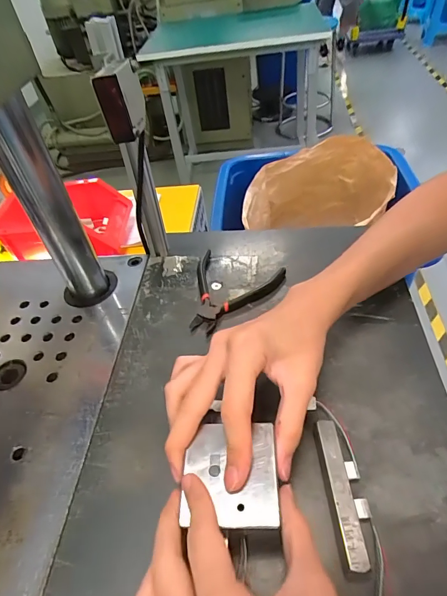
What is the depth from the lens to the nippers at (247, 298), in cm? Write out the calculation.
Edge pixels: (197, 265), (282, 283)
True span parallel to the image plane ≈ 9.5 cm
Span in the image = √((282 - 197)² + (283 - 265)²) = 87 px
Focal length ≈ 380 px
Distance = focal length × true span / span in the image = 380 × 9.5 / 87 = 41.5 cm
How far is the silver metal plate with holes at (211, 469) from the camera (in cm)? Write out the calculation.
Edge pixels: (221, 423), (221, 529)
True span parallel to the image plane ≈ 6.8 cm
Span in the image = 529 - 423 = 106 px
Distance = focal length × true span / span in the image = 380 × 6.8 / 106 = 24.4 cm
